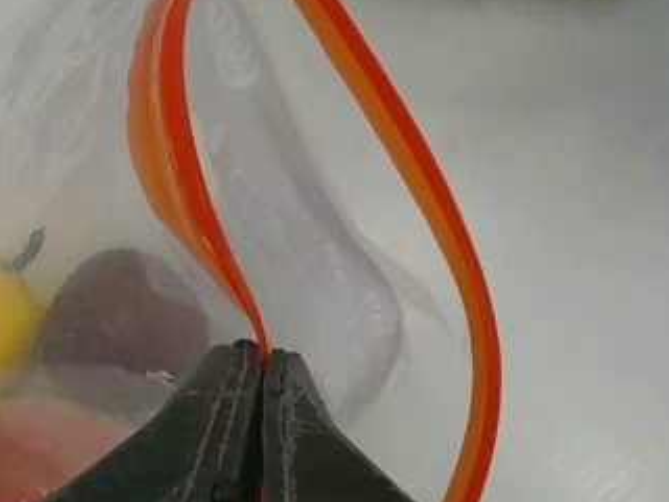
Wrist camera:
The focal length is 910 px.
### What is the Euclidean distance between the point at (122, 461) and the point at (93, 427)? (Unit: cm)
10.7 cm.

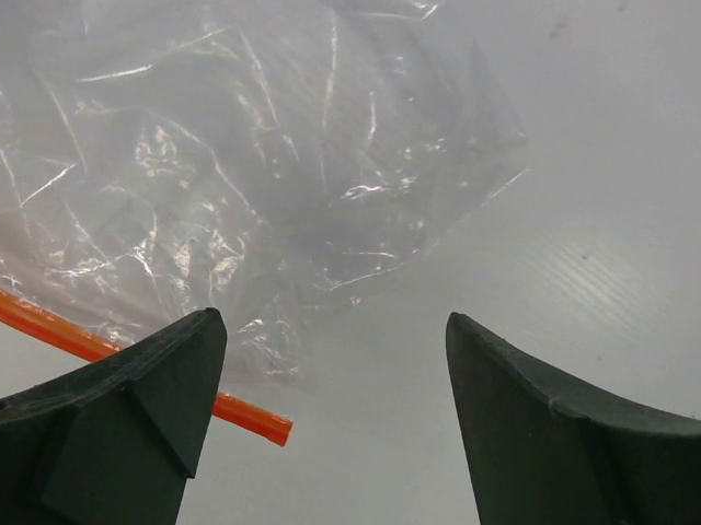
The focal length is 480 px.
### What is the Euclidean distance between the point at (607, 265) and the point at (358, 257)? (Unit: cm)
15.0 cm.

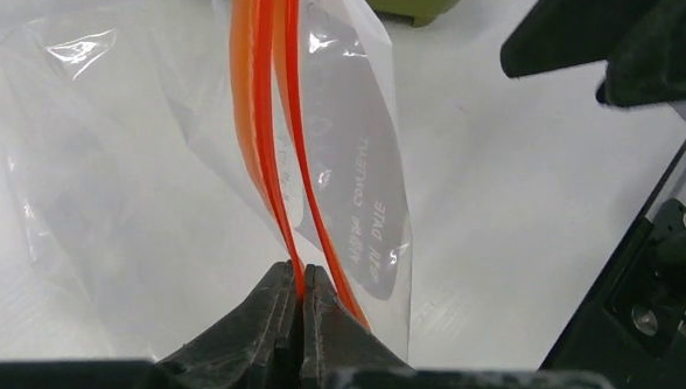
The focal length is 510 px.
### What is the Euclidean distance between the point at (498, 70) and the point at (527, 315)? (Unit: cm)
27.8 cm.

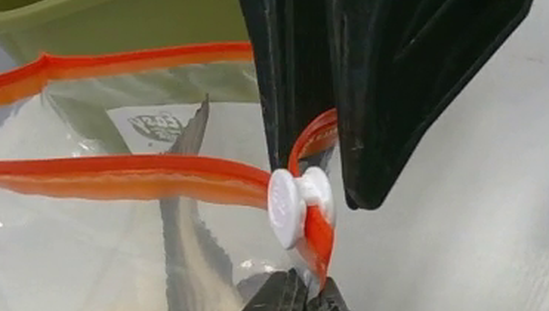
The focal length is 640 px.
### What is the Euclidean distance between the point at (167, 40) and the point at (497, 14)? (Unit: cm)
34.0 cm.

